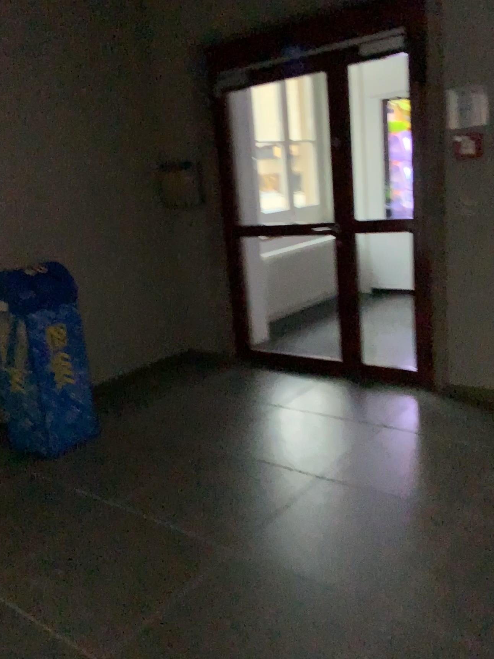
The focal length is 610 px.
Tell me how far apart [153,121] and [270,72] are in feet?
3.34

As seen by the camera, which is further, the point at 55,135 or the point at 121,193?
the point at 121,193

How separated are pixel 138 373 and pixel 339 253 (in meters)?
1.89

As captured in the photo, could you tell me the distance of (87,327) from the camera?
14.4 ft

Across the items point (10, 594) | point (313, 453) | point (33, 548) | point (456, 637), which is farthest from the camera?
point (313, 453)

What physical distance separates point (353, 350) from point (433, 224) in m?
1.05

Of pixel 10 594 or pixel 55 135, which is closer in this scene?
pixel 10 594

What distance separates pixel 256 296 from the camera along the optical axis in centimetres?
498

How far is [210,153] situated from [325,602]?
11.2ft

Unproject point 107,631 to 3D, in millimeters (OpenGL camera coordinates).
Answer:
(-477, -1032, -2089)

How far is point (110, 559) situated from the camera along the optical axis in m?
2.50

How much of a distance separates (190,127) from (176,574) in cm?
346

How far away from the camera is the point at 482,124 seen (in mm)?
3311

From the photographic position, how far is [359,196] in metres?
4.27

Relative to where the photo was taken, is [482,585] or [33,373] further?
[33,373]

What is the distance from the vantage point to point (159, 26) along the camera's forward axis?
14.8ft

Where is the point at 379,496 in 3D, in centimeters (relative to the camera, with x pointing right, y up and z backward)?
(60, -76, -277)

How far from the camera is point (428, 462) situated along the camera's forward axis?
120 inches

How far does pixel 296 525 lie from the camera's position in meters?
2.61

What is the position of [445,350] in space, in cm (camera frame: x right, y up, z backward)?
(124, -13, -382)

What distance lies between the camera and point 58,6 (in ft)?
13.1

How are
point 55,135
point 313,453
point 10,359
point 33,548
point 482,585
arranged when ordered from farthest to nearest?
point 55,135, point 10,359, point 313,453, point 33,548, point 482,585

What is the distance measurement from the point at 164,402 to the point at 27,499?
137cm
